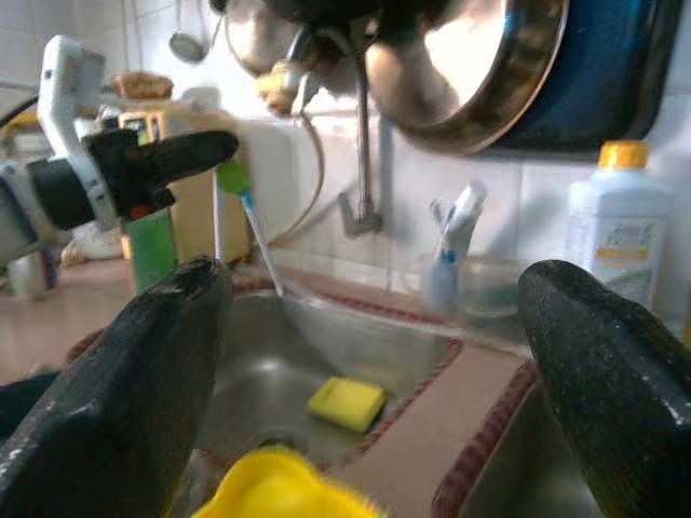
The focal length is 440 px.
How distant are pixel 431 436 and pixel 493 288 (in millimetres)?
191

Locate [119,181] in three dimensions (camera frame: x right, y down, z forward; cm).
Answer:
(-14.9, -4.7, 28.6)

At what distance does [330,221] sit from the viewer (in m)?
0.752

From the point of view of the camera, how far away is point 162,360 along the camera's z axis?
64 millimetres

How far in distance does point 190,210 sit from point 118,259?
31.2cm

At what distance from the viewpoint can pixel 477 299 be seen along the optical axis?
1.619ft

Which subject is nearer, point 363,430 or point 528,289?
point 528,289

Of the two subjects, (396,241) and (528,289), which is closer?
(528,289)

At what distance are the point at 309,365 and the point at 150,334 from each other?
677mm

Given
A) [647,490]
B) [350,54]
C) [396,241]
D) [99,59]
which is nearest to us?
[647,490]

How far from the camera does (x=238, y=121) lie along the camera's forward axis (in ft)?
2.742

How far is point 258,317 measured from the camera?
74.5 centimetres

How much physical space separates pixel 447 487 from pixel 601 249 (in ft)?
0.875

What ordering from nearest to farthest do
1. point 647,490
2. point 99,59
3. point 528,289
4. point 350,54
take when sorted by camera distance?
point 647,490 < point 528,289 < point 99,59 < point 350,54

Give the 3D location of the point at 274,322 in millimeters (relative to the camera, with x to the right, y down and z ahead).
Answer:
(-120, 118, 743)

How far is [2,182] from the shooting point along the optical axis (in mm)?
248

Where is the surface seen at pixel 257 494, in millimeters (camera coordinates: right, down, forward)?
(-48, 133, 237)

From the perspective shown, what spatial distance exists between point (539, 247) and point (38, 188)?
0.520m

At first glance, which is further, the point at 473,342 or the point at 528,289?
the point at 473,342

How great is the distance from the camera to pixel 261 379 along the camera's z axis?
2.426ft

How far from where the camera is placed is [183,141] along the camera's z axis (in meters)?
0.321

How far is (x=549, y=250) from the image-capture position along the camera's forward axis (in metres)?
0.542

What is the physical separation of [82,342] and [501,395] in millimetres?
503
